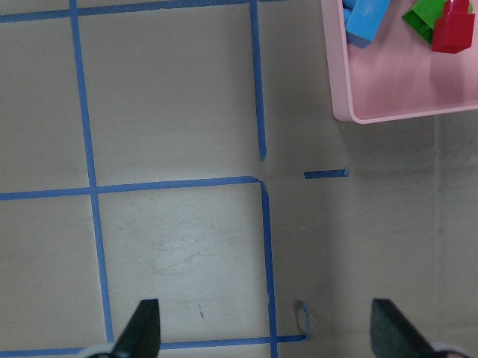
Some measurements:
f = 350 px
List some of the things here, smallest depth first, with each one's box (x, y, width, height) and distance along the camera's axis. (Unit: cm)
red toy block: [432, 0, 43, 54], 39.5 cm
blue toy block: [346, 0, 45, 48], 42.4 cm
blue toy block: [344, 8, 8, 18], 42.7 cm
pink plastic bin: [321, 0, 157, 124], 46.4 cm

